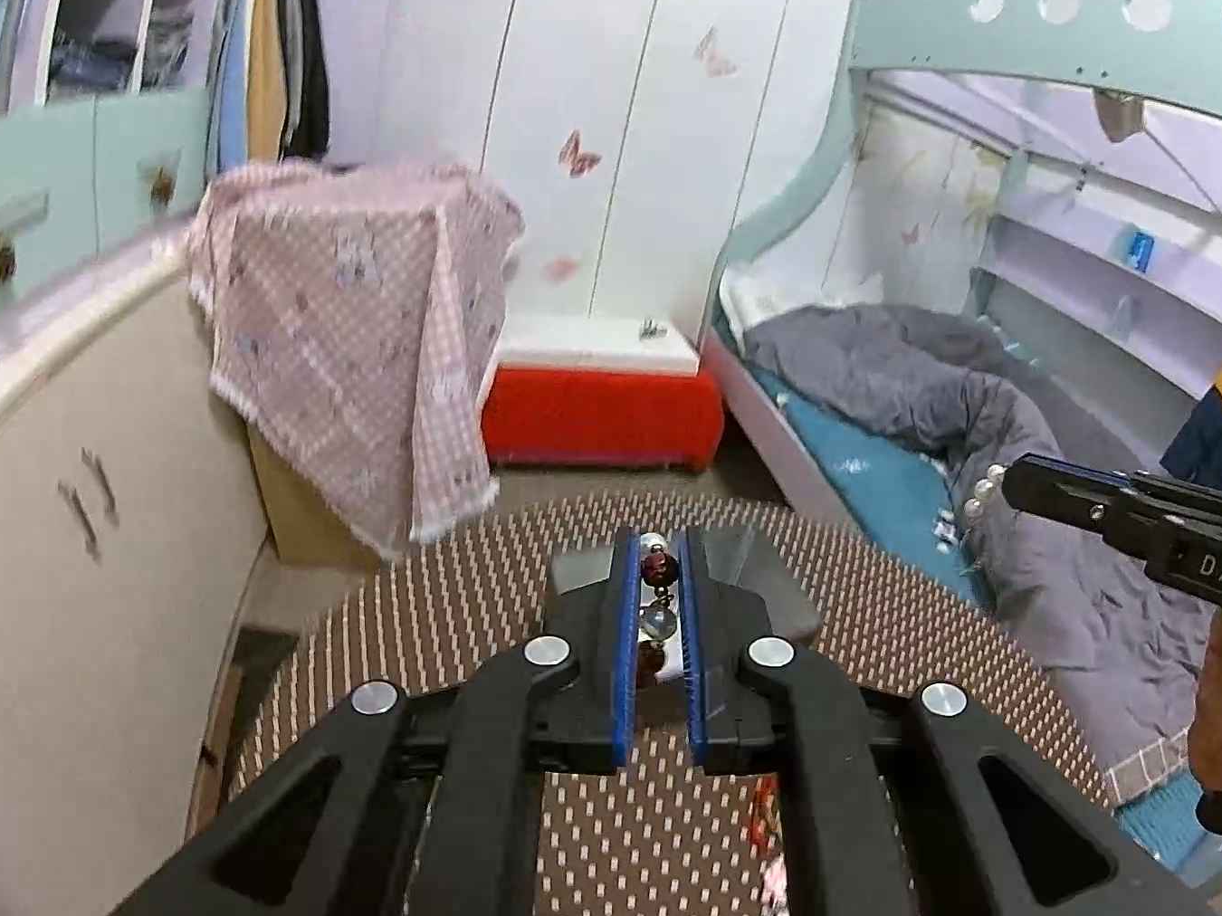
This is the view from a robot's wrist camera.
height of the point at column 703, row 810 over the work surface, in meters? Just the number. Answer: 0.000
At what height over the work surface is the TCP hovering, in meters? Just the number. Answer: 0.202
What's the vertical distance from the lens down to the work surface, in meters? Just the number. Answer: 0.294
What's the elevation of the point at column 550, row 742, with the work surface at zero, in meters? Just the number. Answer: 0.221
